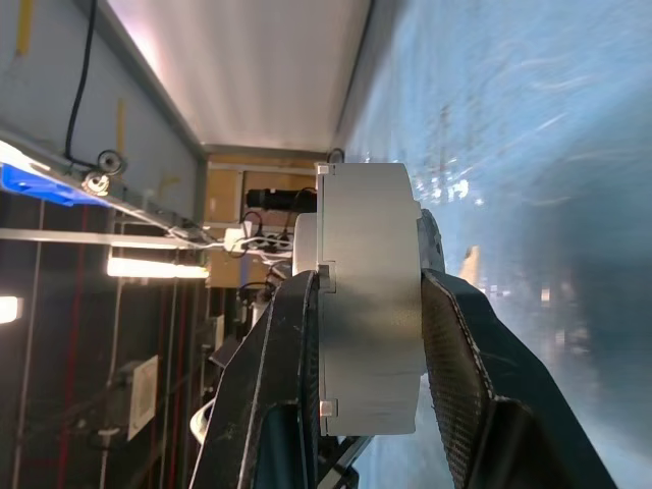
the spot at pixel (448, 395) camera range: 7.5 cm
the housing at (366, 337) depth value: 9.7 cm
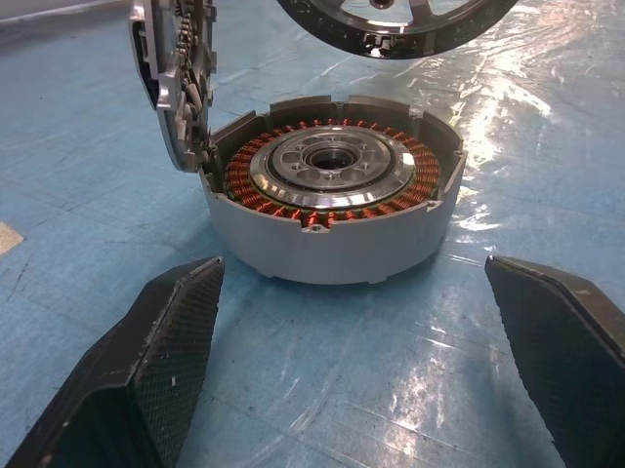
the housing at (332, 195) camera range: 12.4 cm
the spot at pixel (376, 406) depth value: 10.1 cm
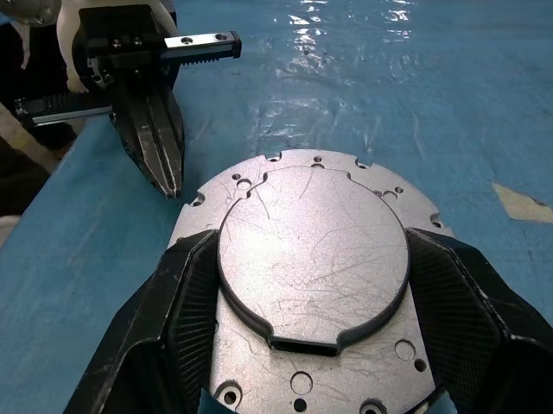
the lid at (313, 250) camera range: 9.3 cm
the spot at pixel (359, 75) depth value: 29.0 cm
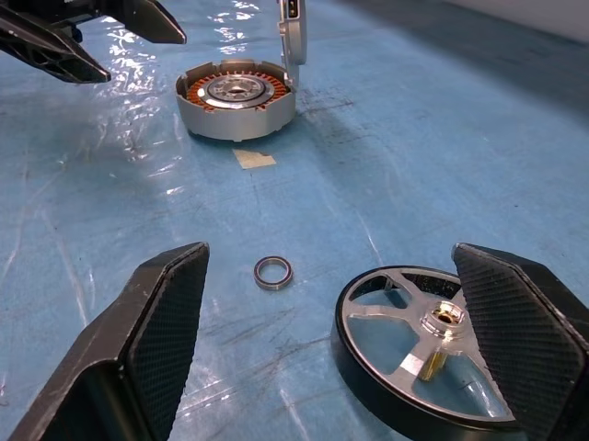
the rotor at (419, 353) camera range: 13.5 cm
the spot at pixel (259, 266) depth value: 19.3 cm
